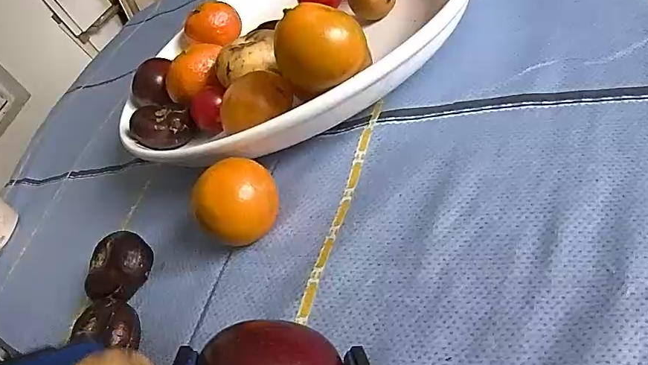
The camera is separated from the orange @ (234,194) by 0.19 meters.
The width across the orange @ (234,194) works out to 0.04 meters.
